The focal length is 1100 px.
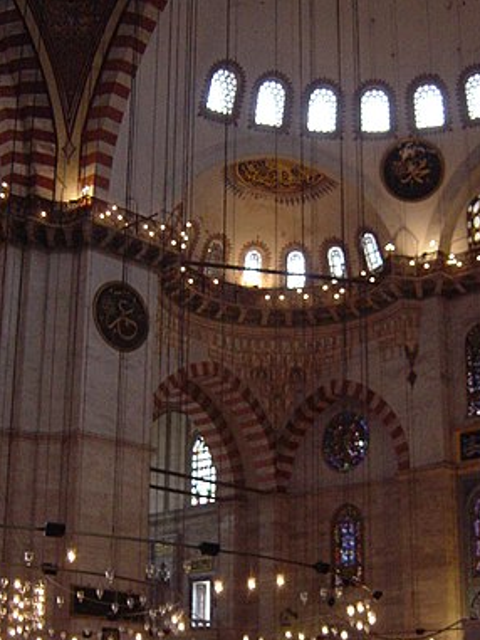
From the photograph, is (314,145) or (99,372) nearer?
(99,372)

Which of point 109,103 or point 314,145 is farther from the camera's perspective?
point 314,145

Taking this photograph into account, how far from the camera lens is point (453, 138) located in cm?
2174

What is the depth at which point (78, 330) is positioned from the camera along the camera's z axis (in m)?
18.4

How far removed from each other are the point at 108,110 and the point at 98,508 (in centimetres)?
668

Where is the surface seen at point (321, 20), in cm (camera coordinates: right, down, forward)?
(155, -567, 2122)

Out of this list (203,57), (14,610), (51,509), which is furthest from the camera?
(203,57)

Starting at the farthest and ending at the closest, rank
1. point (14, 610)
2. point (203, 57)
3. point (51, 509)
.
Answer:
point (203, 57) > point (51, 509) > point (14, 610)

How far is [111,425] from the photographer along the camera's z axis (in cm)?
1827

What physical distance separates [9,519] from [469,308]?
9.51 metres

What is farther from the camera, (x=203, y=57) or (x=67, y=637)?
(x=203, y=57)

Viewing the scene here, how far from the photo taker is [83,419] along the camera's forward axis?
17.8m

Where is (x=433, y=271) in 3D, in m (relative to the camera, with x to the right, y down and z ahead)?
(3.71, -0.93, 21.14)

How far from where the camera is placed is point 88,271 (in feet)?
61.2

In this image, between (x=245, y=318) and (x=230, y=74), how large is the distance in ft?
16.0

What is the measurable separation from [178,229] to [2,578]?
772cm

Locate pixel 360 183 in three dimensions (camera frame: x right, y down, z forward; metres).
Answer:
(2.43, -2.75, 22.47)

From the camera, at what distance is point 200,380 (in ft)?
74.7

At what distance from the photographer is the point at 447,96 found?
71.7 ft

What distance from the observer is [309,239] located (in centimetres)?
2368

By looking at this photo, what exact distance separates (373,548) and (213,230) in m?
7.28

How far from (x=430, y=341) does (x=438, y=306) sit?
705 mm

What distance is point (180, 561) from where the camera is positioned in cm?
2610
